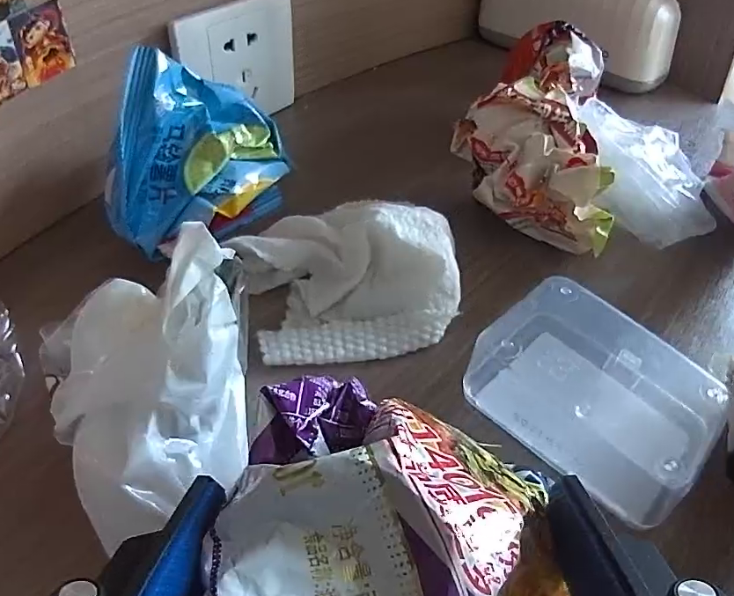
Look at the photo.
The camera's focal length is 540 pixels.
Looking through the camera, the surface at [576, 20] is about 39cm away.
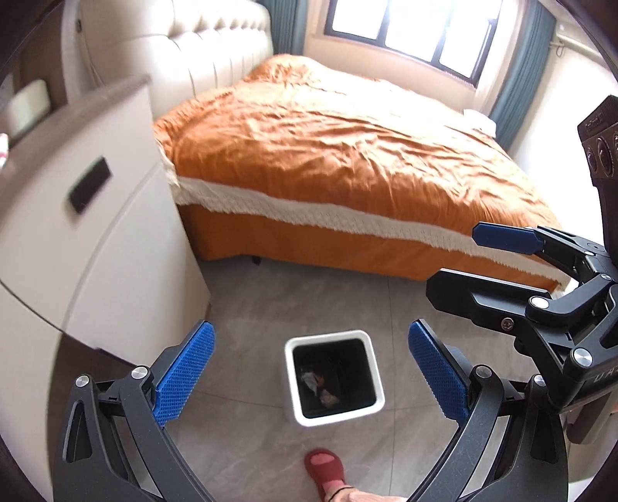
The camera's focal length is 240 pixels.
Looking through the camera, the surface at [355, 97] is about 103cm away.
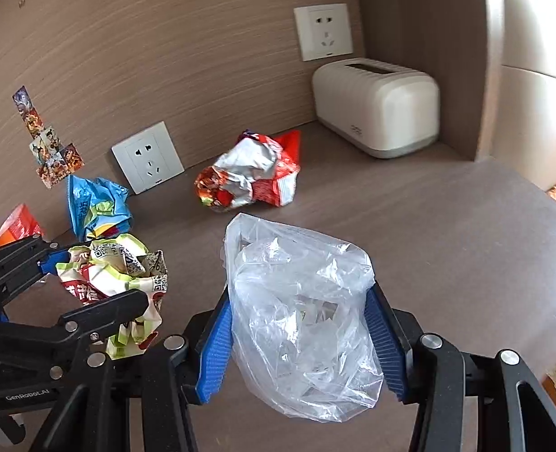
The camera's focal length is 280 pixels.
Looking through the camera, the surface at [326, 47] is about 34cm away.
